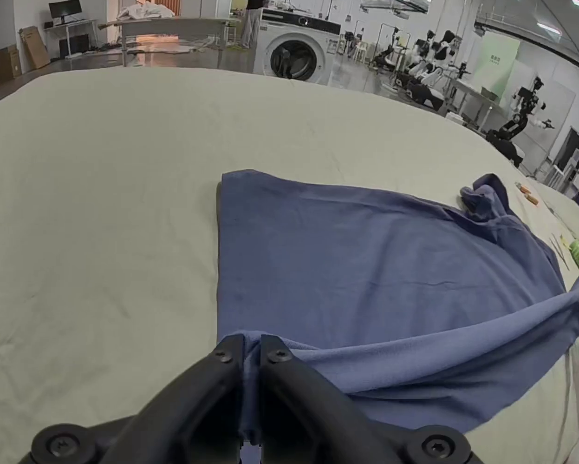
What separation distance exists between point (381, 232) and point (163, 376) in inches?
11.23

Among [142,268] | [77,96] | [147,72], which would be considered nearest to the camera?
[142,268]

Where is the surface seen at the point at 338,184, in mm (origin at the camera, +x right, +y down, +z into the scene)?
(73, -69, 384)

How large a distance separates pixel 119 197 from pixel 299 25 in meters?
1.872

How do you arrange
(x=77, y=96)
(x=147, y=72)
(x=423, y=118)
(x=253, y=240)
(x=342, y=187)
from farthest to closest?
(x=423, y=118)
(x=147, y=72)
(x=77, y=96)
(x=342, y=187)
(x=253, y=240)

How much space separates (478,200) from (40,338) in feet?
2.043

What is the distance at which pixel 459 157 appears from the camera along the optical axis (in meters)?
0.661

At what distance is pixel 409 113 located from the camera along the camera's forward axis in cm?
85.7

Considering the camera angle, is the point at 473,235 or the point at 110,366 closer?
the point at 110,366

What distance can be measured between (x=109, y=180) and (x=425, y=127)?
2.961 feet

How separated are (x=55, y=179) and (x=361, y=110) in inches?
29.82

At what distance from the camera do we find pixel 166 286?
0.211 metres

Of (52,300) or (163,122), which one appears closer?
(52,300)

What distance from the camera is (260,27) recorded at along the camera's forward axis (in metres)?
1.453

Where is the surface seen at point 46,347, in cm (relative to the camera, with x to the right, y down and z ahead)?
(-19.1, 9.8, 13.6)

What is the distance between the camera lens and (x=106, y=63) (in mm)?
2911

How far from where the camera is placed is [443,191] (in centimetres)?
46.7

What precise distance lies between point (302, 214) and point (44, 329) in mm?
294

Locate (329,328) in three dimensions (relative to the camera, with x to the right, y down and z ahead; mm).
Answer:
(37, 85, 221)

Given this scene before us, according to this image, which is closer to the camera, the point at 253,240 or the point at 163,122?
the point at 253,240

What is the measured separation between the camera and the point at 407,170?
1.590 ft

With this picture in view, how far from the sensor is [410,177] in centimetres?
46.7

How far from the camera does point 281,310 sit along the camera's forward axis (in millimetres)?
224
